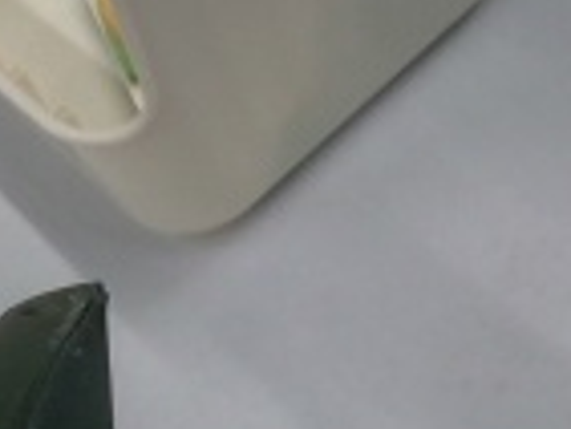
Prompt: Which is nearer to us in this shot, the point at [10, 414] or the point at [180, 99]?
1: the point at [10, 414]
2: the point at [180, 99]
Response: 1

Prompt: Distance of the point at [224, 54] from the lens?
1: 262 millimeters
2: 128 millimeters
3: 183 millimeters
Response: 3

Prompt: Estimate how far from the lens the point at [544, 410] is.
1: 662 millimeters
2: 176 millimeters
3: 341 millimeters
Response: 2

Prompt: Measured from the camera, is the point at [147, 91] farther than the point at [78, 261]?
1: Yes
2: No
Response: 2

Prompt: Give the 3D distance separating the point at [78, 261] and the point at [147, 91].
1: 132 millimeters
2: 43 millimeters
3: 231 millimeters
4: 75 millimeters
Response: 4

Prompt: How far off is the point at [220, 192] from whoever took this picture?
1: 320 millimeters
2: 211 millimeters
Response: 2

